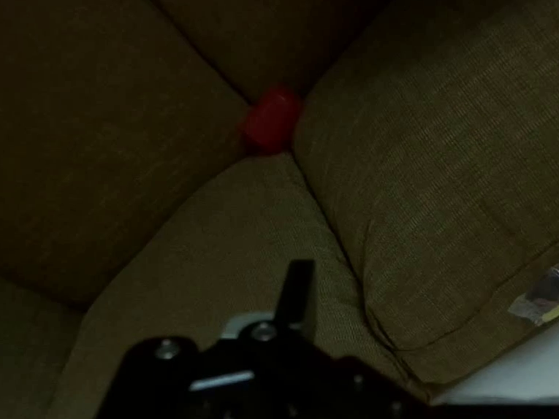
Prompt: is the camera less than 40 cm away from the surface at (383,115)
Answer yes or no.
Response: no

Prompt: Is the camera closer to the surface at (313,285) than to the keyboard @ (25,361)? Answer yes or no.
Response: keyboard not visible

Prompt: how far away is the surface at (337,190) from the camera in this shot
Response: 73.4 cm

